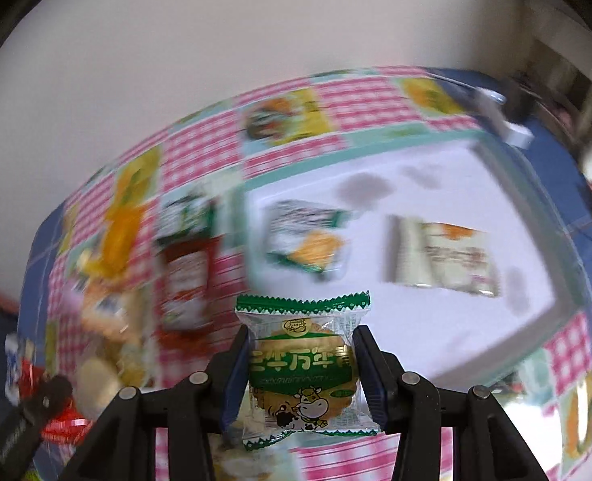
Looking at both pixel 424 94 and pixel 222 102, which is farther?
pixel 222 102

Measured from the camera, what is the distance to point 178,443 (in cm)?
4.1

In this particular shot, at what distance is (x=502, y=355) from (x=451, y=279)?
0.085 meters

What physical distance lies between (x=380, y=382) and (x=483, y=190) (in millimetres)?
243

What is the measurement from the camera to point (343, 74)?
0.333 metres

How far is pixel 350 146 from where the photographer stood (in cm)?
26.7

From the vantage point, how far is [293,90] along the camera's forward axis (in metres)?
0.331

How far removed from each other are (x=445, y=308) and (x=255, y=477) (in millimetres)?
209

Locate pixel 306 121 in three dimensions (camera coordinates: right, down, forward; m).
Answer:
(0.013, -0.156, 0.298)

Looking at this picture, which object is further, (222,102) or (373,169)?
(222,102)

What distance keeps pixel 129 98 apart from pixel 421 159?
0.449 m

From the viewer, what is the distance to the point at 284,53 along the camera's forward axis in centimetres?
31.3

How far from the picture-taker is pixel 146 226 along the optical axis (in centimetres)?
27.7

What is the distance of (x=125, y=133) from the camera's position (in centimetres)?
34.9

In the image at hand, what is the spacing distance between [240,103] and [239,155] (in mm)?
122

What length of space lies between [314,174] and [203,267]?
13.5cm

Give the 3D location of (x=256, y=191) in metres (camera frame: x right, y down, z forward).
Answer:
(-0.038, -0.048, 0.238)

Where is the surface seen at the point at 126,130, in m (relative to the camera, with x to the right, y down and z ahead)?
(-0.308, -0.210, 0.345)

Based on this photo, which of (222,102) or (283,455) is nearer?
(283,455)

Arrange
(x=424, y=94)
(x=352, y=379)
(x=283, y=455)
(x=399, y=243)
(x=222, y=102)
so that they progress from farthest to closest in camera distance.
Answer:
1. (x=222, y=102)
2. (x=424, y=94)
3. (x=399, y=243)
4. (x=283, y=455)
5. (x=352, y=379)

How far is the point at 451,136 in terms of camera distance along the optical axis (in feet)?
0.728

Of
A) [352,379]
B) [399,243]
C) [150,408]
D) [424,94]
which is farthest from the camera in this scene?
[424,94]

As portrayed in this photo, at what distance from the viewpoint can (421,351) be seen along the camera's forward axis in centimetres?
15.5
